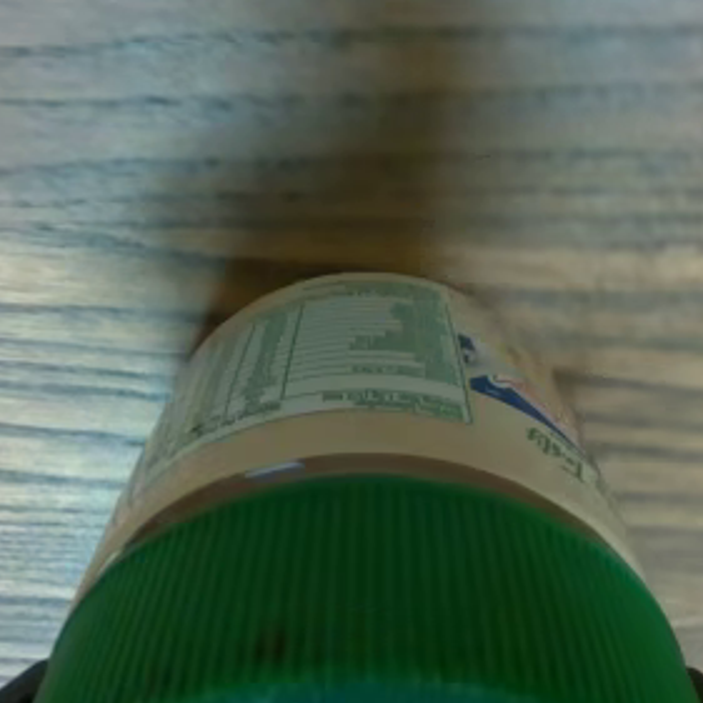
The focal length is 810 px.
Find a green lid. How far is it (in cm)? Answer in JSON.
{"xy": [366, 674], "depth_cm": 6.2}
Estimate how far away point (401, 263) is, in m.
0.125
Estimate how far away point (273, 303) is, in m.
0.120
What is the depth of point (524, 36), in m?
0.111
